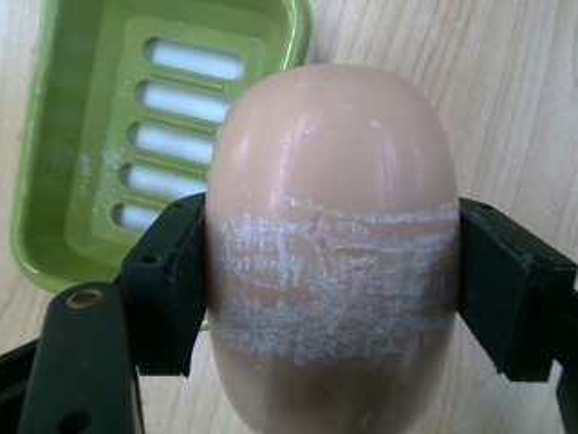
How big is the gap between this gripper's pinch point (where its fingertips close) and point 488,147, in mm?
87

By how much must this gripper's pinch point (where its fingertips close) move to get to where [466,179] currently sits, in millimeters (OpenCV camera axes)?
(62, -17, 46)

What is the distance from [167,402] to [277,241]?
0.16 m

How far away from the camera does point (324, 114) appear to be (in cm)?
6.7

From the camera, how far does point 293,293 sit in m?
0.07

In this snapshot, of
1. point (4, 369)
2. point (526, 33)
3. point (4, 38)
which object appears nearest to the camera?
point (4, 369)

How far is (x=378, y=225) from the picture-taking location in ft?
0.22

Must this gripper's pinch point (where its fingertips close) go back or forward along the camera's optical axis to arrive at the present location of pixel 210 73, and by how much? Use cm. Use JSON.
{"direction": "forward", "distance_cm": 4.3}

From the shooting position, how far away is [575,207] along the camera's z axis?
0.15 meters

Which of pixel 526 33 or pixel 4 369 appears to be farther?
pixel 526 33

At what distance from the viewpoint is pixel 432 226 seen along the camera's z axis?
7.0cm

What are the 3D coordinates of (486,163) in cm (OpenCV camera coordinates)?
(7.8, -2.1, 15.5)

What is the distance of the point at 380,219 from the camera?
0.07m

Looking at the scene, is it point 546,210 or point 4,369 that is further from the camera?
point 546,210

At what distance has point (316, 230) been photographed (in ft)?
0.21

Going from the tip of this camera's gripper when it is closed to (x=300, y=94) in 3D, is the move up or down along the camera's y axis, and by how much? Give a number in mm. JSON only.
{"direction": "up", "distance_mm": 24}

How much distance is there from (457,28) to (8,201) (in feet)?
0.68

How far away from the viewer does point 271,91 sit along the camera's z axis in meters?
0.07

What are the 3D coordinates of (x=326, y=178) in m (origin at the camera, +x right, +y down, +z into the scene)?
(0.006, -0.006, 0.065)

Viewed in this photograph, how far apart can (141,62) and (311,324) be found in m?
0.13

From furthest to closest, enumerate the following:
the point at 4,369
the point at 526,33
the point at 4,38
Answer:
1. the point at 4,38
2. the point at 526,33
3. the point at 4,369

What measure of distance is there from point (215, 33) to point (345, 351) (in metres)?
0.13

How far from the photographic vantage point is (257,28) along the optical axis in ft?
0.48

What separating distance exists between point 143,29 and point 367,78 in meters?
0.12

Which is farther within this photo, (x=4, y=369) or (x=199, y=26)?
(x=199, y=26)

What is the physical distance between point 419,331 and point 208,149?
0.376ft

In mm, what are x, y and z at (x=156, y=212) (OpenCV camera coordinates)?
(-55, -2, 162)
